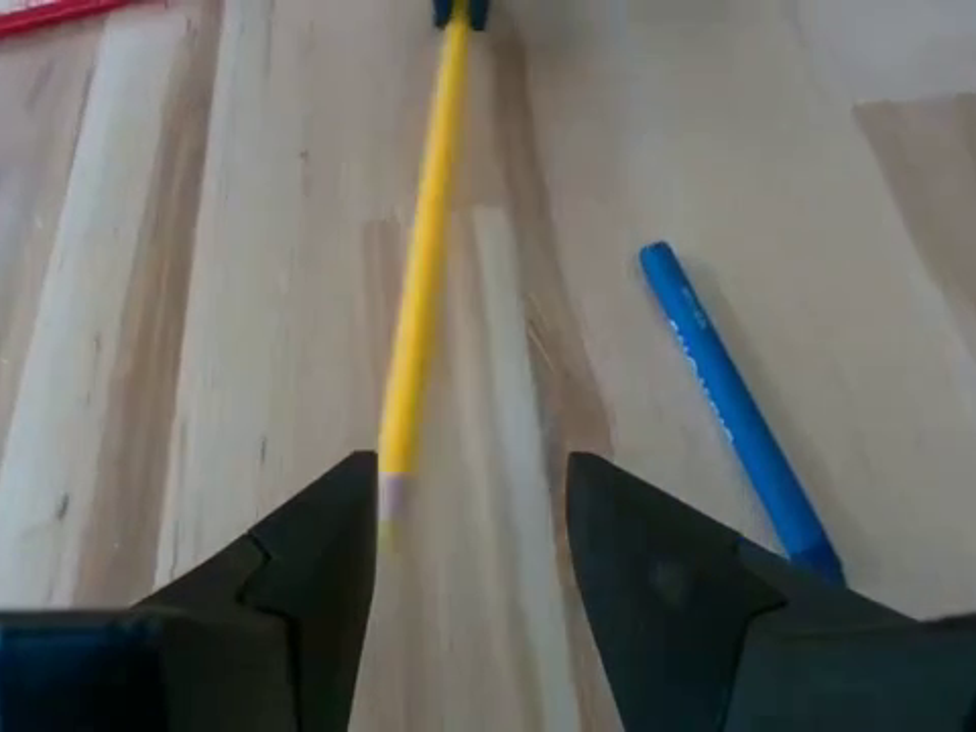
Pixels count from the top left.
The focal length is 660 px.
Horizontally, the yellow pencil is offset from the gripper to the left.
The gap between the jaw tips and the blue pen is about 2.6 in.
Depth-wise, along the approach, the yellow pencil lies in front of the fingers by 2.5 in.
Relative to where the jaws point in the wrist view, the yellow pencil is 0.4 in up.
